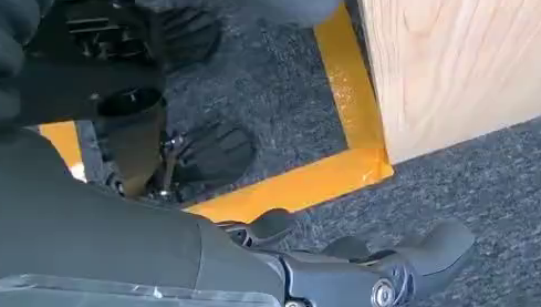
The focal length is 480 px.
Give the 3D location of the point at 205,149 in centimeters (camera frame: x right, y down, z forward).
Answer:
(-10.0, -0.8, 78.9)

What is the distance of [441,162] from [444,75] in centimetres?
41.7

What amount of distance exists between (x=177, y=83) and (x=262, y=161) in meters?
0.200

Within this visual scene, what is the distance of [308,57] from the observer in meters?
0.791

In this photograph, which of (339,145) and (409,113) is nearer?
(409,113)

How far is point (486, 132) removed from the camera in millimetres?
690

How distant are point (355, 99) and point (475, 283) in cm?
33.3

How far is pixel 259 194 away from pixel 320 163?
0.107m

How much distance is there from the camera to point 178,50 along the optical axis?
2.667 ft

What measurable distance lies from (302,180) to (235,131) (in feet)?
0.445

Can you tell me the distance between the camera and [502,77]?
1.244 ft

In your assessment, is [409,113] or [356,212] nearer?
[409,113]

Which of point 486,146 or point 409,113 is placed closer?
point 409,113

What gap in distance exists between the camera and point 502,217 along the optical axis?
68.2 cm

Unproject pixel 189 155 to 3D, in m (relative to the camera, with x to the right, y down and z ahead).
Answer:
(-0.123, 0.002, 0.786)

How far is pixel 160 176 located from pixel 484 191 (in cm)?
46.6

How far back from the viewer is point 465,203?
697mm

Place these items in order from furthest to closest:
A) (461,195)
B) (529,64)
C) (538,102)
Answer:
(461,195) → (538,102) → (529,64)

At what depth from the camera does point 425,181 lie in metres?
0.716

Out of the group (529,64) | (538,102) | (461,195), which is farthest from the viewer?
(461,195)

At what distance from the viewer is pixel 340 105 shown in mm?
767

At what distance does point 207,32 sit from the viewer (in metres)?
0.810

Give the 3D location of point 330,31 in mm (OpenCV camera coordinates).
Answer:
(101, -205, 789)
